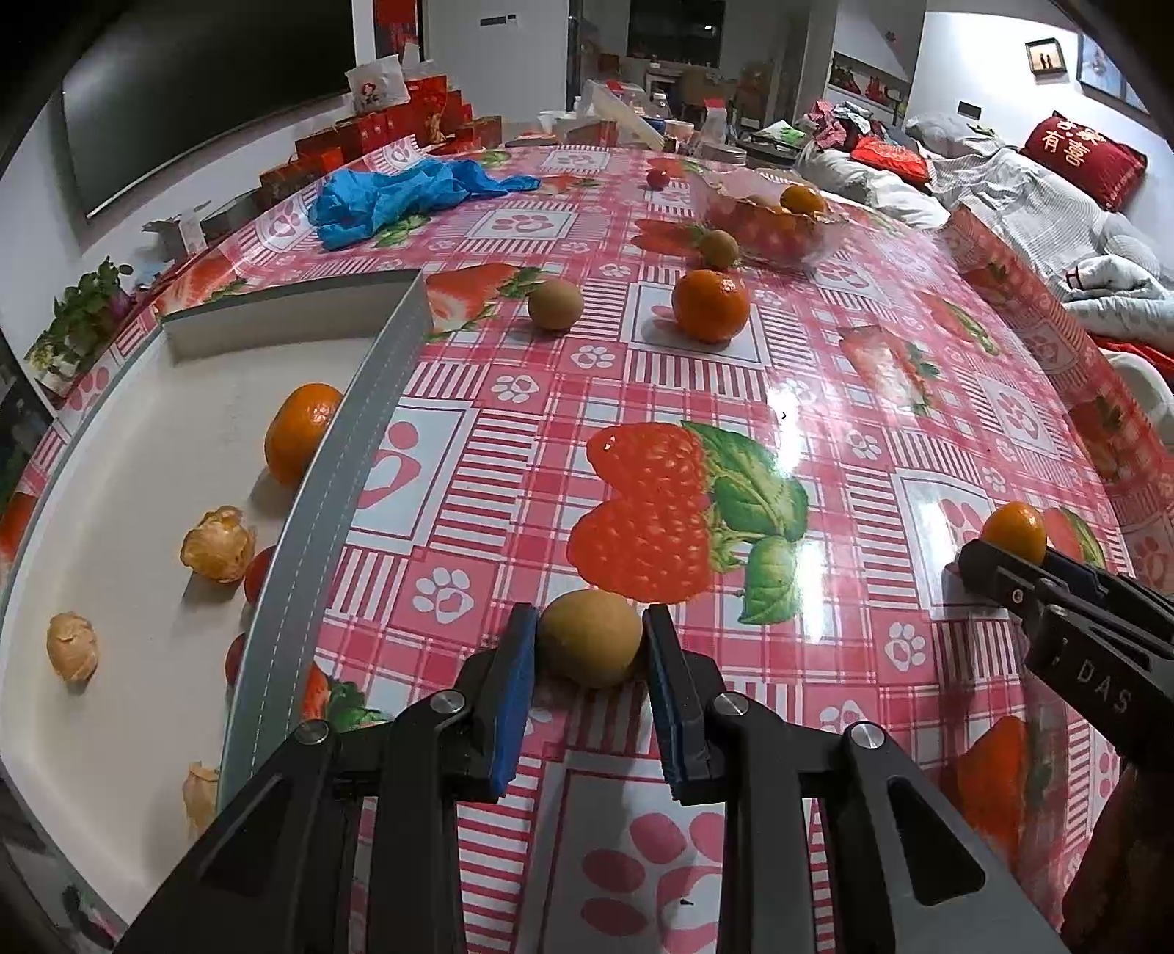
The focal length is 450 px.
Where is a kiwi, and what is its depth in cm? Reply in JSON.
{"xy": [591, 637], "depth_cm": 10.4}
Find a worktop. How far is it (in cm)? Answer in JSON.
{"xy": [808, 382], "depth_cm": 20.0}
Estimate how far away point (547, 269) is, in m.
0.250
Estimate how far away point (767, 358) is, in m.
0.208
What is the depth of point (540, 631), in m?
0.112
